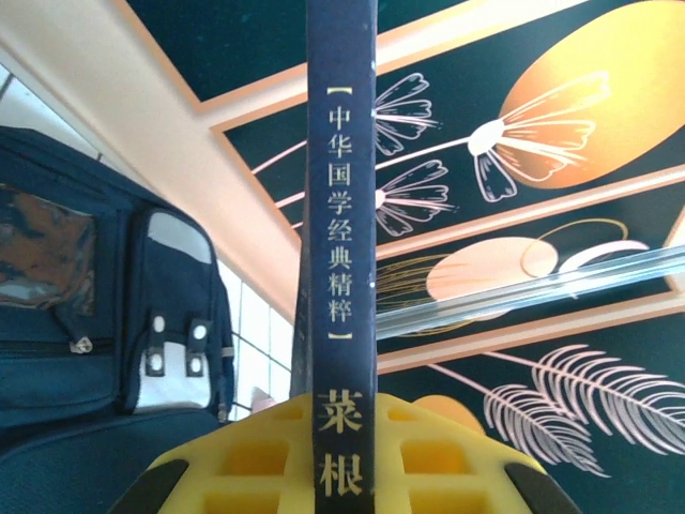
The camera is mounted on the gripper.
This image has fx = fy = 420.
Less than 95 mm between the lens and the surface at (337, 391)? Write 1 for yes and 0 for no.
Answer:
1
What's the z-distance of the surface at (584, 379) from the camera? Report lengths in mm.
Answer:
773 mm.
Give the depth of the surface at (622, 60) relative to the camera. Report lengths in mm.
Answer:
465 mm.
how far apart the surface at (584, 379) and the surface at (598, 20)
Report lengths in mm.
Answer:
609 mm.
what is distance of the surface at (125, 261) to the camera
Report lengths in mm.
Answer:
352 mm.
